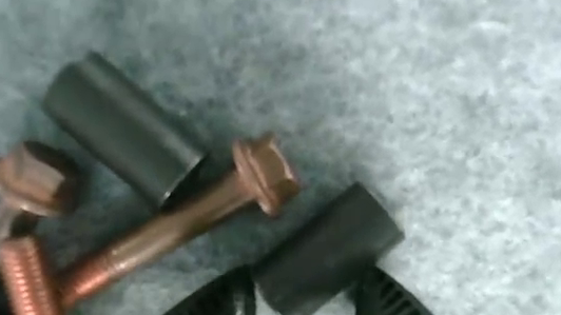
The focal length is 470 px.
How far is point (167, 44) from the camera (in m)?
0.114
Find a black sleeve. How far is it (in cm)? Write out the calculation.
Position in the image: (326, 248)
Edges: (268, 304), (382, 207)
Span in pixels = √((382 - 268)² + (304 - 207)²) = 150 px
True span ≈ 3.5 cm
Distance from the camera = focal length × true span / span in pixels = 470 × 3.5 / 150 = 11.0 cm
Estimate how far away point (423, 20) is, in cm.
11.6
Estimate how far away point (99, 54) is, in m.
0.106
